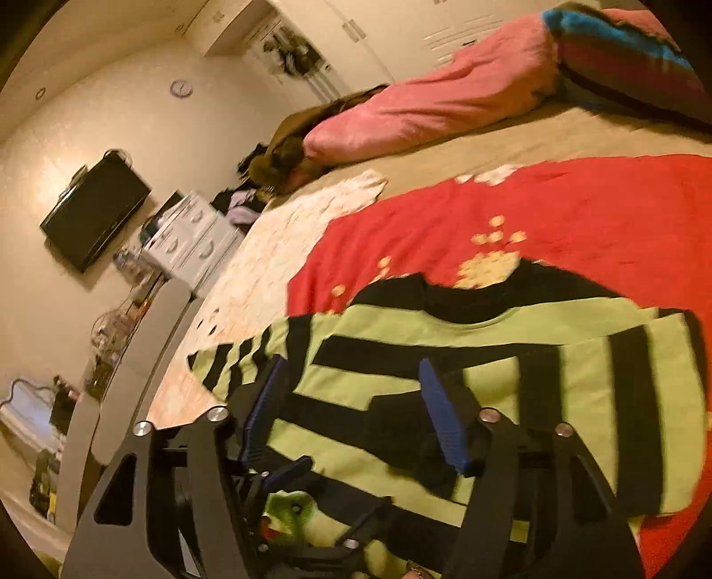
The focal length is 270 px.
Prompt: Give me the difference in range between the spot at pixel (x=239, y=127) and the spot at pixel (x=215, y=339), the first being farther.
1: 2.97 m 2: 1.53 m 3: 5.75 m
Response: 2: 1.53 m

Prompt: Where along the depth axis is the spot at pixel (x=224, y=168), counting from the camera?
1: 2.01 m 2: 3.96 m
Response: 1: 2.01 m

Prompt: Determine whether the spot at pixel (x=349, y=523) is positioned farther from the camera than the spot at pixel (x=222, y=183).
1: No 2: Yes
Response: 1: No

Prompt: Which sits closer to the camera, the spot at pixel (x=136, y=185) or the spot at pixel (x=376, y=293), in this frame?
1: the spot at pixel (x=376, y=293) 2: the spot at pixel (x=136, y=185)
Response: 1: the spot at pixel (x=376, y=293)

Prompt: Please estimate how far the spot at pixel (x=224, y=168) lies from the spot at pixel (x=215, y=339).
1: 1.99 m 2: 0.68 m 3: 1.39 m 4: 0.98 m
Response: 1: 1.99 m

Prompt: Estimate how far the spot at pixel (x=136, y=185) lies from the spot at pixel (x=239, y=127) in the physical scene.
1: 2.27 m 2: 1.28 m 3: 0.72 m
Response: 2: 1.28 m

Prompt: Distance, the spot at pixel (x=376, y=293) to the spot at pixel (x=349, y=523)?
1: 0.54 m 2: 1.08 m 3: 2.16 m 4: 0.27 m
Response: 4: 0.27 m

